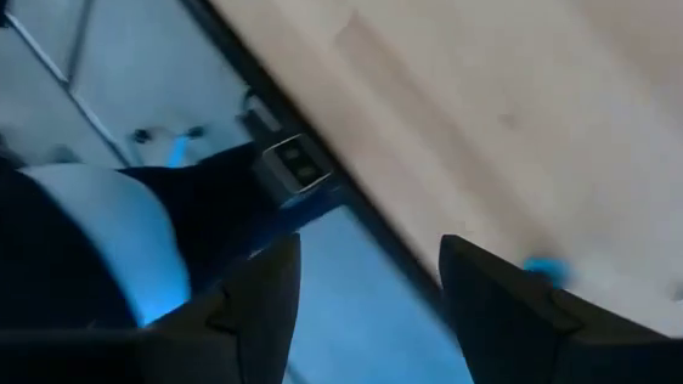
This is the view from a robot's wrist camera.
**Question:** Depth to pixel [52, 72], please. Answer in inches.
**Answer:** 83.1

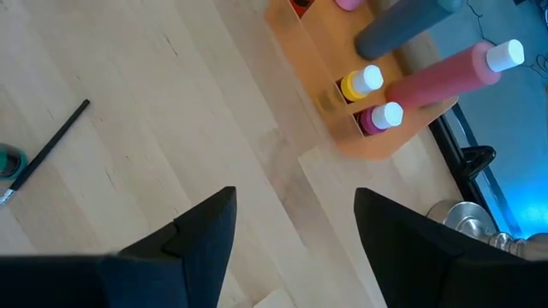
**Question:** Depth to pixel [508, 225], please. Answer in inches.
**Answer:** 69.5

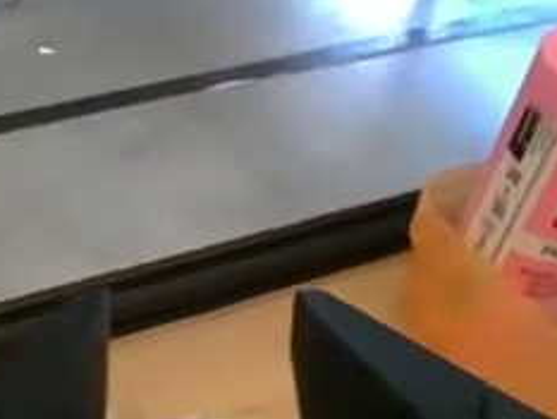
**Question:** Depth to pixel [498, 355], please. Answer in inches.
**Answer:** 12.2

